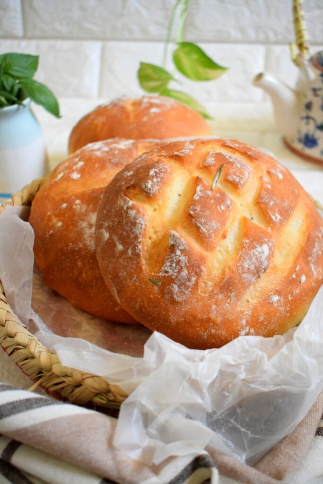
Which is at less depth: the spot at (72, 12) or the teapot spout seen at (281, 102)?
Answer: The teapot spout seen at (281, 102)
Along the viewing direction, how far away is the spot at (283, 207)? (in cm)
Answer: Roughly 63.1cm
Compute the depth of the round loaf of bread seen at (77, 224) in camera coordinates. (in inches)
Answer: Roughly 26.6in
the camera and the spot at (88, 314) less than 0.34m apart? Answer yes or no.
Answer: No
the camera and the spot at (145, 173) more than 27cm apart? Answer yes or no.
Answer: Yes
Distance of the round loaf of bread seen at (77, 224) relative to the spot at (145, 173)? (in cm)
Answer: Roughly 8.4cm
